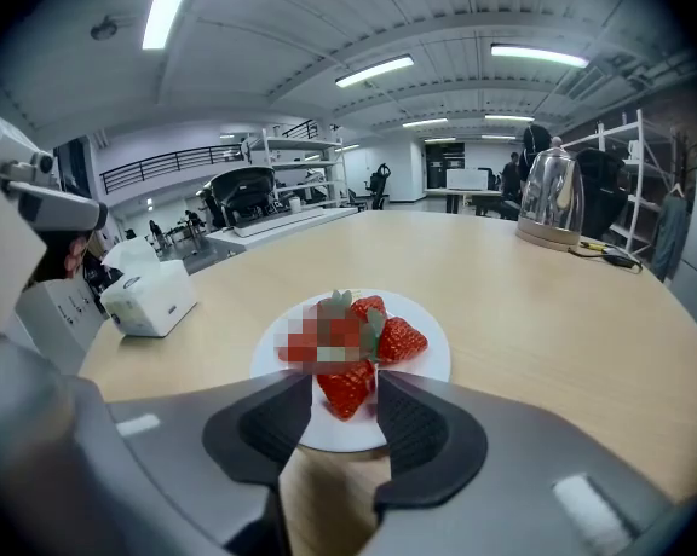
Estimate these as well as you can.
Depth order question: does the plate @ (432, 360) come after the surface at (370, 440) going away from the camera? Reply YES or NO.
YES
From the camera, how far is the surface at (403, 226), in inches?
I'd estimate 18.8 in.
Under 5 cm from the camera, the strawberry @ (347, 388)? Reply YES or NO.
NO
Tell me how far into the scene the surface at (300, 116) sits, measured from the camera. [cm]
Maybe 314.4 cm.
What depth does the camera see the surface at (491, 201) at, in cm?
Estimated at 228.3 cm.
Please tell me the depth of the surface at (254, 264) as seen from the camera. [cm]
About 36.7 cm.
